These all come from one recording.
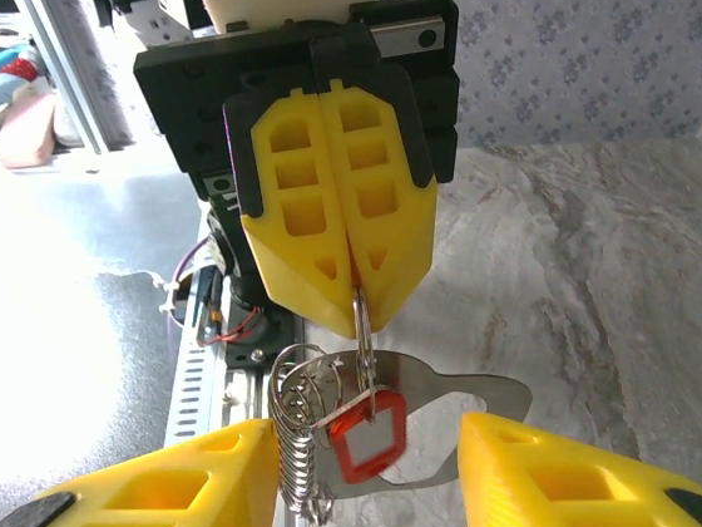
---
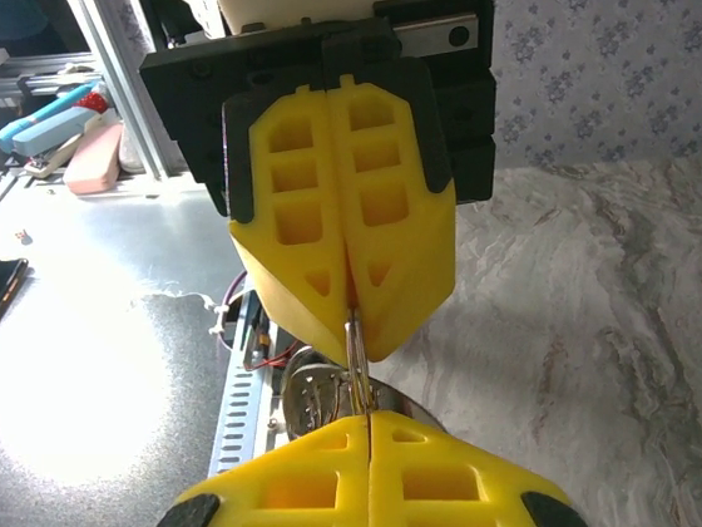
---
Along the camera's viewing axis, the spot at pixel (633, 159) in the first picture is 73.5 cm out.
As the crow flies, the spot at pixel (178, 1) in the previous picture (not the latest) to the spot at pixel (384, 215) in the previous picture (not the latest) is 18.8 cm.
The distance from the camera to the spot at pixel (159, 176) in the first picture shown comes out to 70.6 cm.
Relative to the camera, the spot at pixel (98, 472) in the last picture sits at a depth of 45.4 cm.
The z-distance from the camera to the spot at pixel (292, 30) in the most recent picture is 13.6 cm.
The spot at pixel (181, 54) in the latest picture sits 13.4 cm from the camera.
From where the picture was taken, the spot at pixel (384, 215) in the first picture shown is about 13.0 cm away.
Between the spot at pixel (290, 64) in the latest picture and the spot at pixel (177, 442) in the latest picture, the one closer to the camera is the spot at pixel (290, 64) in the latest picture.
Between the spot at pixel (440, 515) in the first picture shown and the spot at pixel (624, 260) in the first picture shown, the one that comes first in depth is the spot at pixel (440, 515) in the first picture shown.
